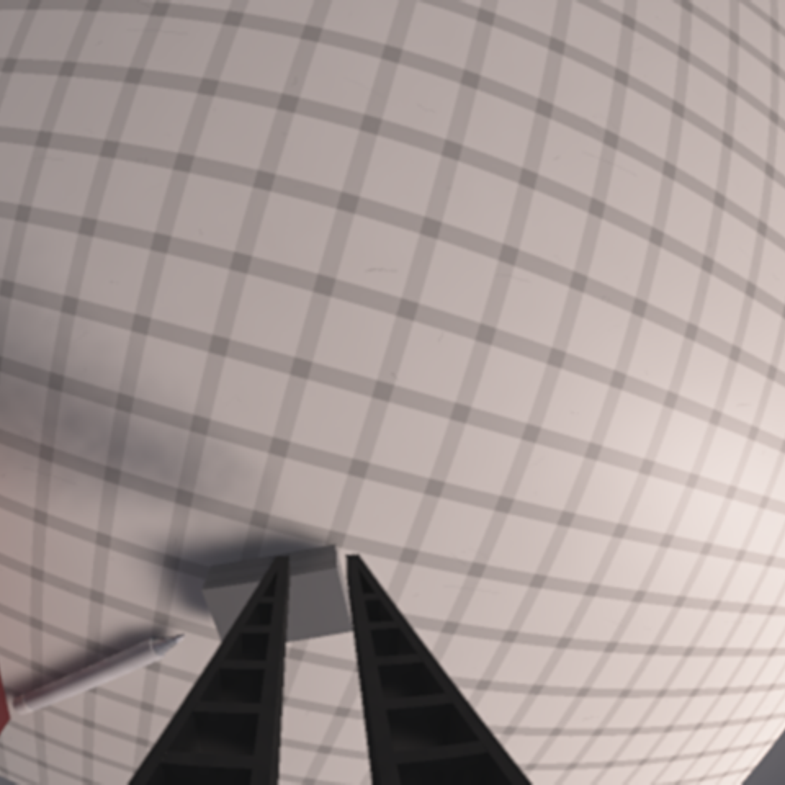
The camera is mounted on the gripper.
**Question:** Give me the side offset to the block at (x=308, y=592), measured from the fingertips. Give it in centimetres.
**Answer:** left by 0.3

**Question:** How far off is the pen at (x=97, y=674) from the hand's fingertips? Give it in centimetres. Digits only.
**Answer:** 12.8

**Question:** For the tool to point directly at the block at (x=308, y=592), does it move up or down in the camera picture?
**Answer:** down

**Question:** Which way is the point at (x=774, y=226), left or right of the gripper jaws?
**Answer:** right

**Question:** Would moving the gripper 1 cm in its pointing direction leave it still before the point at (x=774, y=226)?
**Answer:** Yes

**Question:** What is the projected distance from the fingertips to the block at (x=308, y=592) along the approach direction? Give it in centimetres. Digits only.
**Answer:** 1.4

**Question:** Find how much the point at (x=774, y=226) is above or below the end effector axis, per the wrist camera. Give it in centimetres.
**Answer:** up by 12.9

